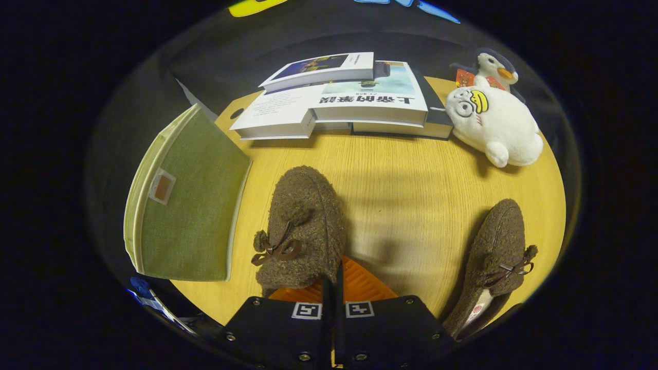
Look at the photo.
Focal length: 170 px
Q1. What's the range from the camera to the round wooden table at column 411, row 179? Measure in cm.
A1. 21.2 centimetres

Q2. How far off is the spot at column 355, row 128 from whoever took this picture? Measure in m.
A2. 0.243 metres

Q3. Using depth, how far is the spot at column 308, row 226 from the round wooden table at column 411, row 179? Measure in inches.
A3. 6.3 inches

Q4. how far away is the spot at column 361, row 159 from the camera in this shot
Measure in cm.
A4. 24.2 centimetres

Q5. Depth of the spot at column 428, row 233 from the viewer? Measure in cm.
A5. 17.8 centimetres

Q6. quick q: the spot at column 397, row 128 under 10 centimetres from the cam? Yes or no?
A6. no

